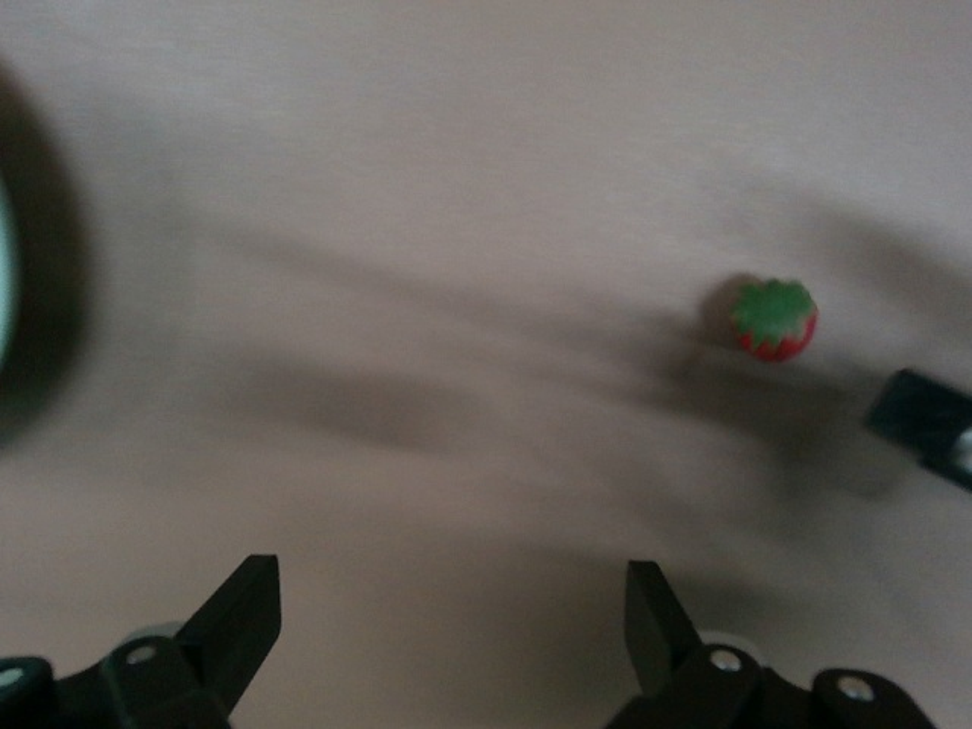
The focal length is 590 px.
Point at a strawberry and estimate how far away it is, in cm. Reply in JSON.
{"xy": [775, 312], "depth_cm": 22.9}
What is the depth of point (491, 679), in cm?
28.5
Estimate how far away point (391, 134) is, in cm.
21.4
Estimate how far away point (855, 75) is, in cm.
21.5
